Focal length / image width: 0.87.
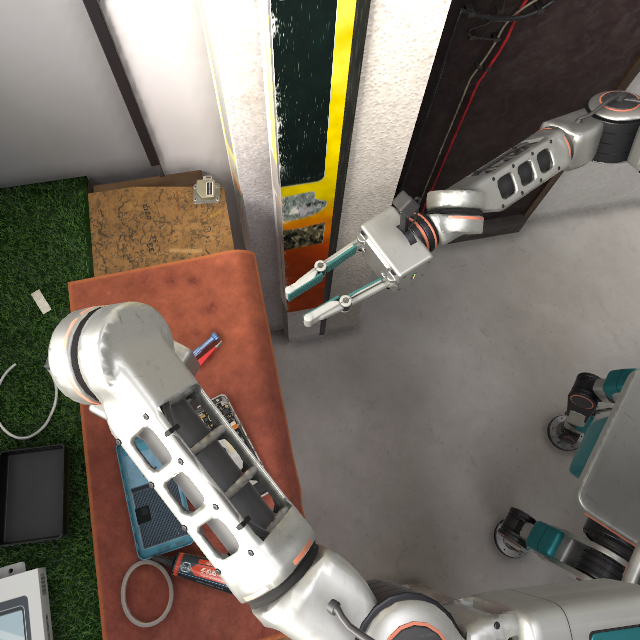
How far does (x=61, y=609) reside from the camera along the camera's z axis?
2.328 feet

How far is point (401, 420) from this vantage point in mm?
1556

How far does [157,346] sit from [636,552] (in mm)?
552

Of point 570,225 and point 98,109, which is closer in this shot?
point 98,109

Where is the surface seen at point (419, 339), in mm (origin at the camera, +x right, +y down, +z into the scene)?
(291, 57, 1638)

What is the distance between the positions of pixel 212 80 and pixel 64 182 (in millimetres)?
325

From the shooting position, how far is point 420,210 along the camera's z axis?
5.171ft

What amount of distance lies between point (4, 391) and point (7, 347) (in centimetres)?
6.6

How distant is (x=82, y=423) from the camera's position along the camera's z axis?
0.782m

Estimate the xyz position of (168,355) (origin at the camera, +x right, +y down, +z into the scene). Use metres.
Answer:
(-0.126, 0.029, 0.465)

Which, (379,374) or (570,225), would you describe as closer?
(379,374)

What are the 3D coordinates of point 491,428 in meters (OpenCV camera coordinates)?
(0.477, 0.302, 1.557)

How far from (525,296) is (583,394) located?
1.548ft

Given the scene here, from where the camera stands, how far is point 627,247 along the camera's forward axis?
176.7 centimetres

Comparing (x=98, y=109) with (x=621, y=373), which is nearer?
(x=98, y=109)

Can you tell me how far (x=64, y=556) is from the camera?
0.730 meters

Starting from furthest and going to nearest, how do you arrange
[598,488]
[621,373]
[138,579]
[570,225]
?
[570,225] > [621,373] > [598,488] > [138,579]

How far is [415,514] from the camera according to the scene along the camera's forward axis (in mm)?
1473

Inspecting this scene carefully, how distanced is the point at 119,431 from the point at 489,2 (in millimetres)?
909

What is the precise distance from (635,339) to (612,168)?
505 mm

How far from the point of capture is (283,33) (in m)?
0.595

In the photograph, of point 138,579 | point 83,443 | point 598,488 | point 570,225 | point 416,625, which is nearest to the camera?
point 416,625

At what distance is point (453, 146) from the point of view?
4.311ft
